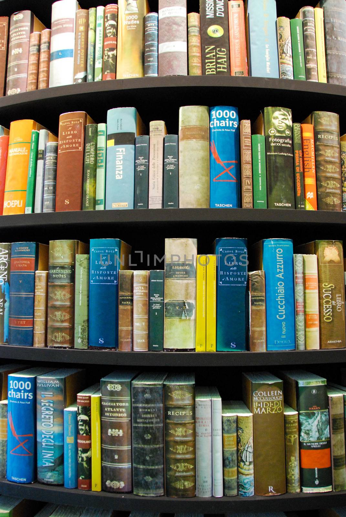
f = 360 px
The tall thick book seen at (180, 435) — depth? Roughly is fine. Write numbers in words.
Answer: Six hundred ninety millimetres.
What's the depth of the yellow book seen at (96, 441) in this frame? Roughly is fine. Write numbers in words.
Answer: Seven hundred nine millimetres.
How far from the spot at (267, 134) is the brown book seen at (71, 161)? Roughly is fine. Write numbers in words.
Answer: Four hundred ten millimetres.
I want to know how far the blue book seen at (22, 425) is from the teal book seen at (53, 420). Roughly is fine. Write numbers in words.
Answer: Sixty-six millimetres.
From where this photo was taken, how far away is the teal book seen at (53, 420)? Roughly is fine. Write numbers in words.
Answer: Seven hundred twenty-six millimetres.
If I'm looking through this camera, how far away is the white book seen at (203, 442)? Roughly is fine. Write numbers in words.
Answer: Six hundred ninety-four millimetres.
